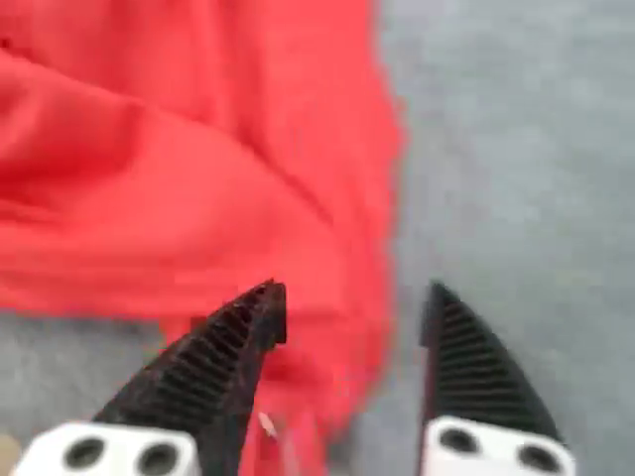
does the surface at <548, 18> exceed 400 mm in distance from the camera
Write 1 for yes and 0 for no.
0
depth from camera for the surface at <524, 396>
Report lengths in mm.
85 mm from the camera.
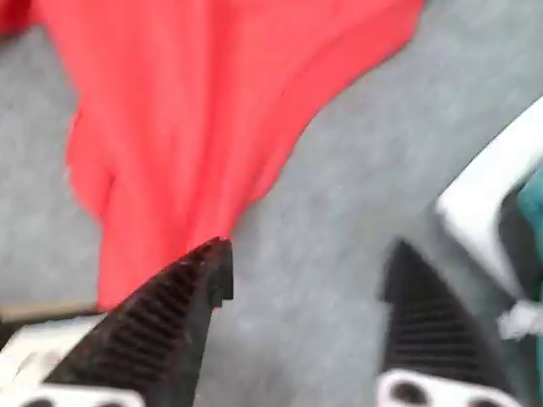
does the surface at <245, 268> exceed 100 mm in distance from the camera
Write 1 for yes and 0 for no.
1
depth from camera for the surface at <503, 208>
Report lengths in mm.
219 mm from the camera.
